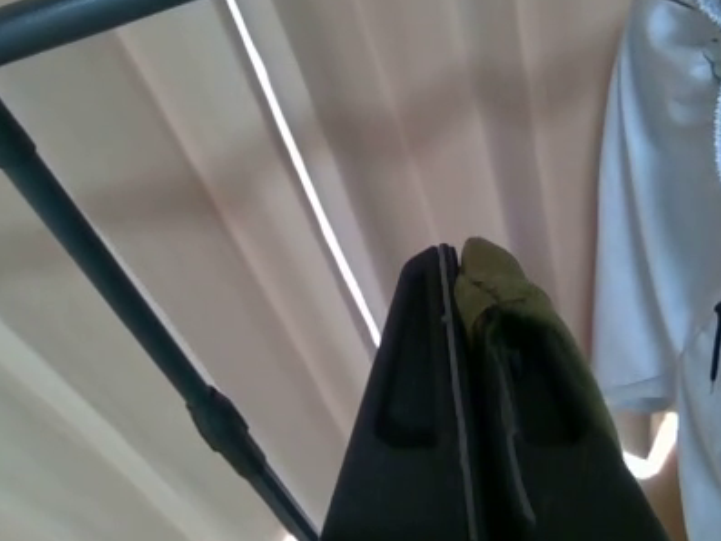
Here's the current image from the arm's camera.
Pixel (580, 84) is at a depth of 55 cm.
Between pixel (607, 202) and pixel (420, 48), the one lying at greater depth is pixel (607, 202).
In the real scene, pixel (420, 48) and pixel (607, 202) are separated by 25 cm, point to point.
The real-world distance between pixel (574, 144) and pixel (40, 75) is approximately 48 cm.
Pixel (447, 158) lies at roughly 58 cm from the camera.
The camera sees pixel (66, 481) at a depth of 87 cm.
Looking through the camera, pixel (574, 144) is about 59 cm away.
